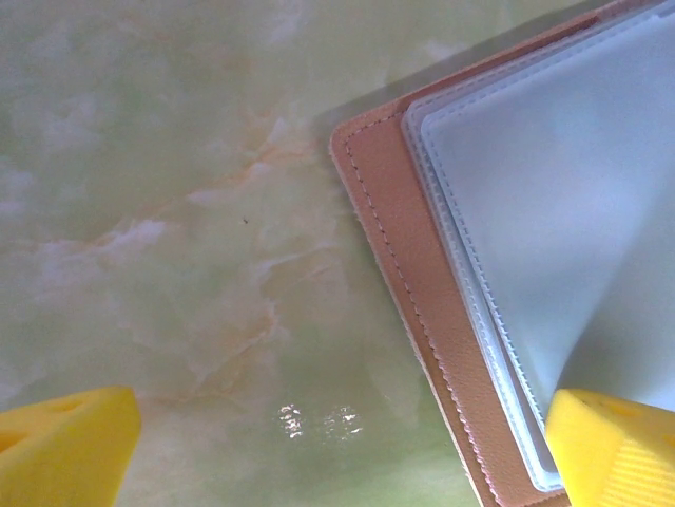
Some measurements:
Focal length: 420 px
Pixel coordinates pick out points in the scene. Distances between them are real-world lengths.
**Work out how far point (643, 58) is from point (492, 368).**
7.4 cm

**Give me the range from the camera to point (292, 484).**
10.9 cm

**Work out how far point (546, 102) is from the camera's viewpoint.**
8.8 cm

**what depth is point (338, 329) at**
10.2 cm

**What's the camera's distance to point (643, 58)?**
8.5 cm

